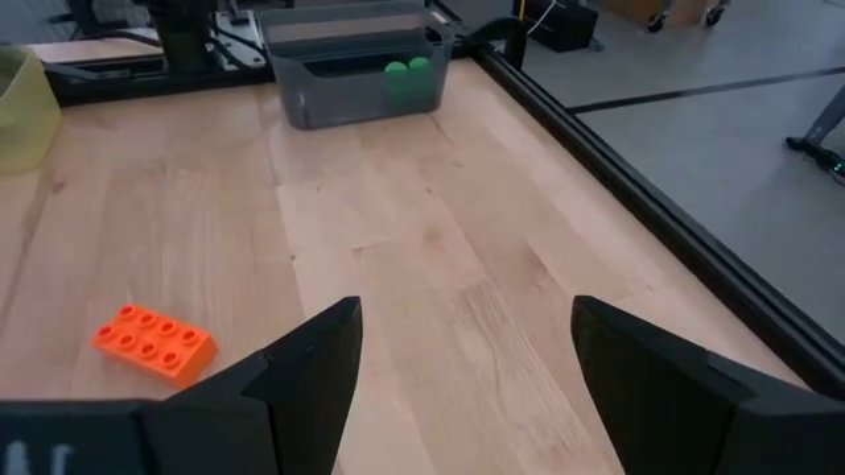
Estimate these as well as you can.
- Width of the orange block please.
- 3.2 centimeters
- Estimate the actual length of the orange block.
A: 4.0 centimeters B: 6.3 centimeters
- B
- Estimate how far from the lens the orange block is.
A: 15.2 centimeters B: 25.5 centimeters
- B
